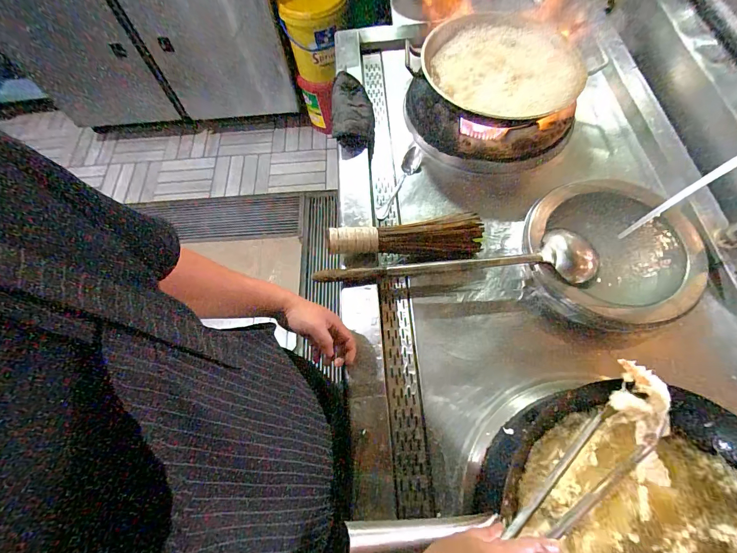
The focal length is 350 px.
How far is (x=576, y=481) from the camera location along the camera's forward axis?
0.449 m

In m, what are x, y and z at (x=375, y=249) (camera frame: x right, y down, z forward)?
(0.013, -0.050, 0.653)

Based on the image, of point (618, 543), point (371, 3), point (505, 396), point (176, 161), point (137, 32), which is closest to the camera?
point (618, 543)

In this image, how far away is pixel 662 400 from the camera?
439mm

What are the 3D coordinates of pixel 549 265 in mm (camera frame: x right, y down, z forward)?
(335, -20, 646)

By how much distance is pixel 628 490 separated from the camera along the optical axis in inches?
17.41

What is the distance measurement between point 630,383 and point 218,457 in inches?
21.13

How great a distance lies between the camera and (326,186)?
178.5 cm

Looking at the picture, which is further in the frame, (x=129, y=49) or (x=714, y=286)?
(x=129, y=49)

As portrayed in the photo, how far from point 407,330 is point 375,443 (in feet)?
0.665

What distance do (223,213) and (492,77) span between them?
58.58 inches

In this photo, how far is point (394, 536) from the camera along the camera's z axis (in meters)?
0.329

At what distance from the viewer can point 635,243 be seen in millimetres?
634

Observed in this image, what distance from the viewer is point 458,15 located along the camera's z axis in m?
0.855

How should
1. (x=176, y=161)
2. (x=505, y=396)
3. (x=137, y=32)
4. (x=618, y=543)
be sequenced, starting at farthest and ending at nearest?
(x=176, y=161), (x=137, y=32), (x=505, y=396), (x=618, y=543)

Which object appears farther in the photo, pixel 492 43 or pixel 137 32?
pixel 137 32

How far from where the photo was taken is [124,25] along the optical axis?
1691 millimetres

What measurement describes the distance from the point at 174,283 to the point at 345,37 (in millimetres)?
886

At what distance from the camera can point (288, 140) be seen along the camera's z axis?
1971 millimetres

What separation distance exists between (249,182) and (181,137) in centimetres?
48.9

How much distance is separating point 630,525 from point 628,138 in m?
0.798

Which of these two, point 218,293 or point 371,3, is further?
point 371,3

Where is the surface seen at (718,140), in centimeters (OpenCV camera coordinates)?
(71.6, -27.8, 71.4)
